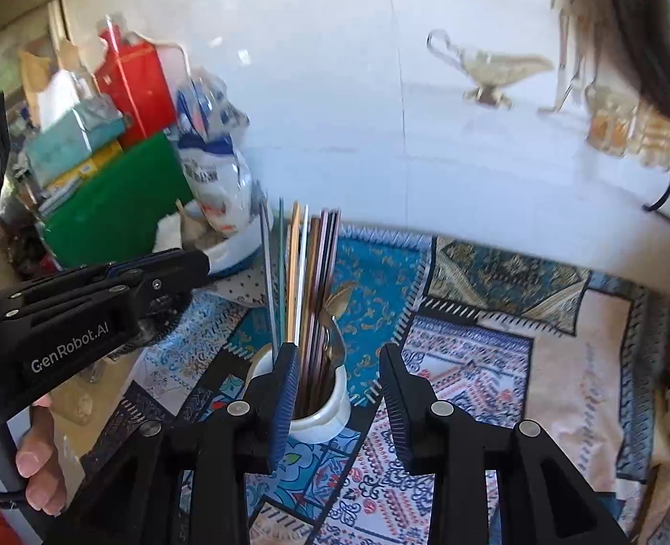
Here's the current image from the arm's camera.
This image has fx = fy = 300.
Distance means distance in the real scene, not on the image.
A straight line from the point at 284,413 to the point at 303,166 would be 40.5 centimeters long.
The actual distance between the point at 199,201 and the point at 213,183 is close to 5.5 centimeters.
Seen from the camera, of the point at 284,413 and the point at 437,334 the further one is the point at 437,334.
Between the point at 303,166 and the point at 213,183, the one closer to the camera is the point at 213,183.
